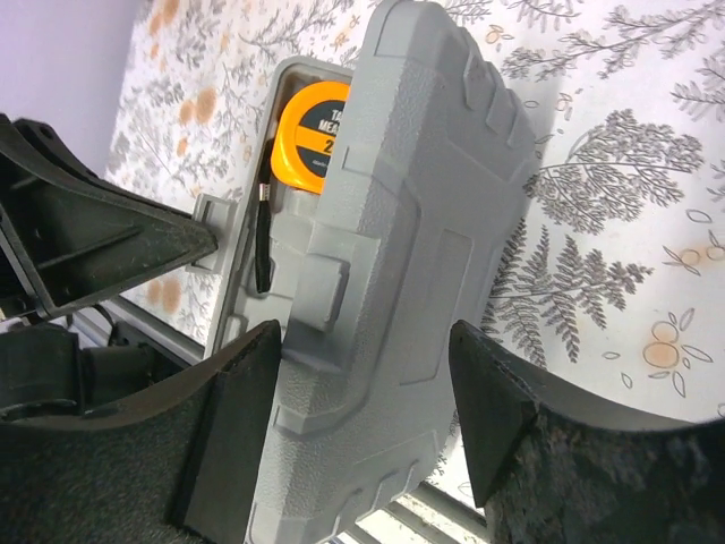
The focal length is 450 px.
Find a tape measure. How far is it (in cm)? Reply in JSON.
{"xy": [313, 112], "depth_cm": 21.9}
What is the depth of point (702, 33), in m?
0.190
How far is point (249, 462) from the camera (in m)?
0.111
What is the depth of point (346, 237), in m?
0.133
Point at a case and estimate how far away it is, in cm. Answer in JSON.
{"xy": [386, 257], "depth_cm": 13.8}
